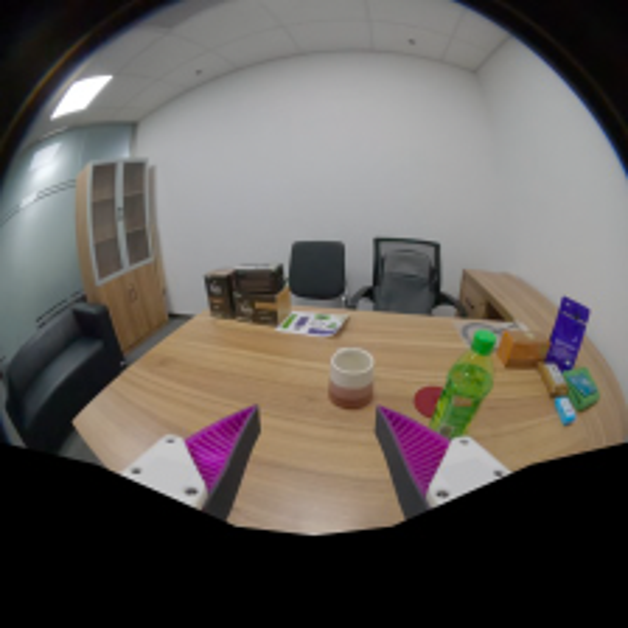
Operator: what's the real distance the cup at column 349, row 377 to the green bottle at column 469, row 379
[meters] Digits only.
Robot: 0.196
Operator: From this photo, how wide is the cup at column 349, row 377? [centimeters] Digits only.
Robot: 6.5
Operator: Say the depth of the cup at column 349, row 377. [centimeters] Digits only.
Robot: 38.1
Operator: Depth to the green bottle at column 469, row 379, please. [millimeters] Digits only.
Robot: 228
